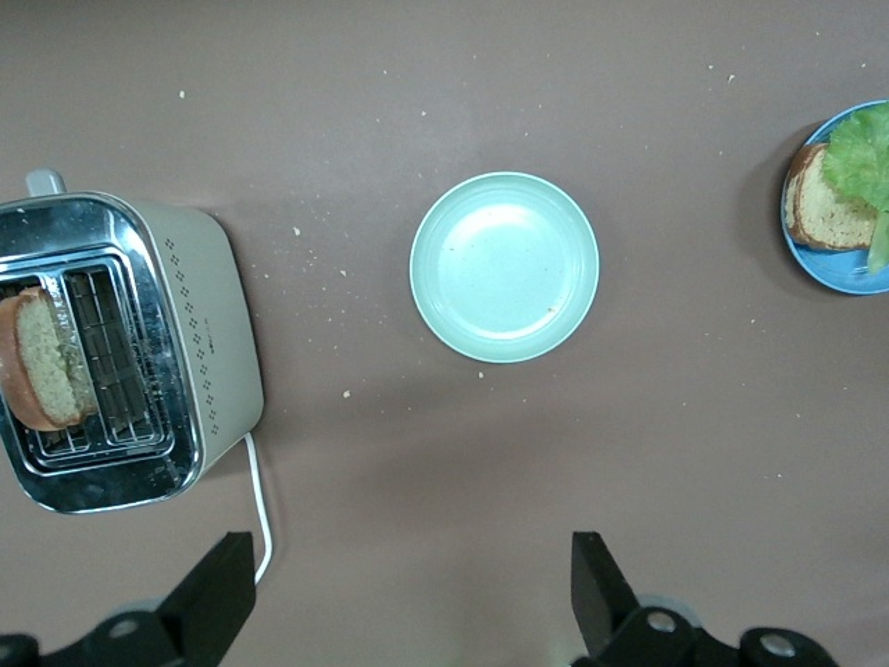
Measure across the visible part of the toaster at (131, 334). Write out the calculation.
Actual size: about 24.0 cm
Edges: (131, 202), (131, 506)
Size in pixels = 506 - 202 = 304 px
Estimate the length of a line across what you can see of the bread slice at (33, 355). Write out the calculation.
Actual size: about 10.0 cm
Edges: (9, 298), (64, 427)
Size in pixels = sqrt((64 - 9)^2 + (427 - 298)^2) = 140 px
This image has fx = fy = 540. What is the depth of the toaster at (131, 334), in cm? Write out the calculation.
Distance from the camera = focal length * actual size / size in pixels = 540 * 24.0 / 304 = 42.6 cm
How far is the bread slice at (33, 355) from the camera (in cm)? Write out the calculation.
Distance from the camera = focal length * actual size / size in pixels = 540 * 10.0 / 140 = 38.6 cm
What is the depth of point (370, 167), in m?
0.569
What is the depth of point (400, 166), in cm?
56.9
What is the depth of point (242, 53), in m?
0.548
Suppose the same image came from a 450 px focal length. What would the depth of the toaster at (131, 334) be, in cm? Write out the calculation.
Distance from the camera = focal length * actual size / size in pixels = 450 * 24.0 / 304 = 35.5 cm
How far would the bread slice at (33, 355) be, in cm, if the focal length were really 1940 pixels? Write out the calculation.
Distance from the camera = focal length * actual size / size in pixels = 1940 * 10.0 / 140 = 138.6 cm
